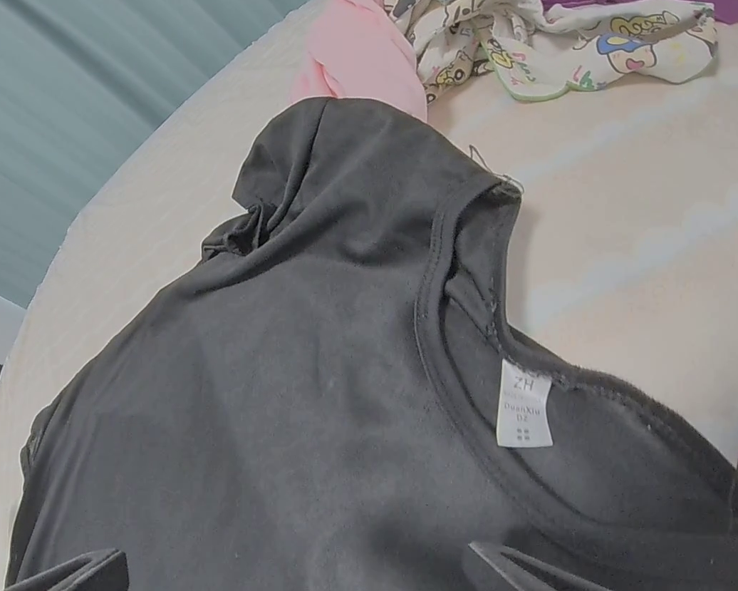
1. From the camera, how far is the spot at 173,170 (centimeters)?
About 60.5 centimeters from the camera.
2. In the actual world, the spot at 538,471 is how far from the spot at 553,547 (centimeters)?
That's roughly 2.7 centimeters.
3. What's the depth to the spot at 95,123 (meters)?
The spot at 95,123 sits about 1.291 meters away.
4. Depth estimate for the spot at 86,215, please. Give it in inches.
I'd say 41.7 inches.
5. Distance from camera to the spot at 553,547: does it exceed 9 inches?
no
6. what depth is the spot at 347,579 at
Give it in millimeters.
It's about 122 millimeters away.
